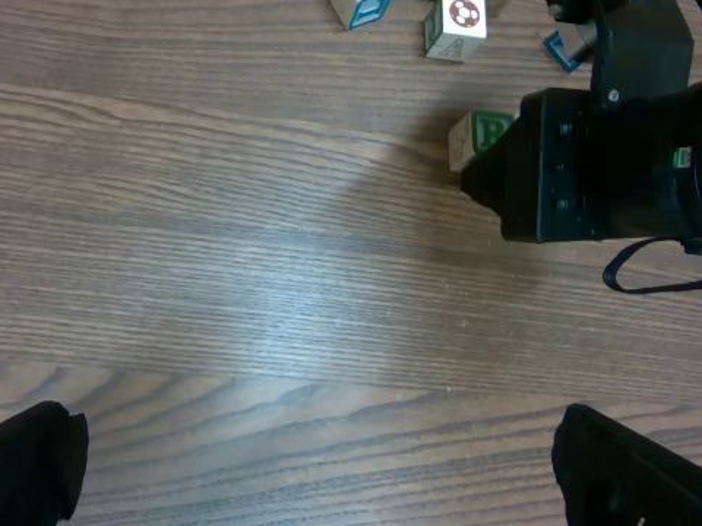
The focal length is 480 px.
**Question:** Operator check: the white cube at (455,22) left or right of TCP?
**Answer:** From what I can see, right.

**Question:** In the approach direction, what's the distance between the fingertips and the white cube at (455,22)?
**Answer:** It's 27.3 cm.

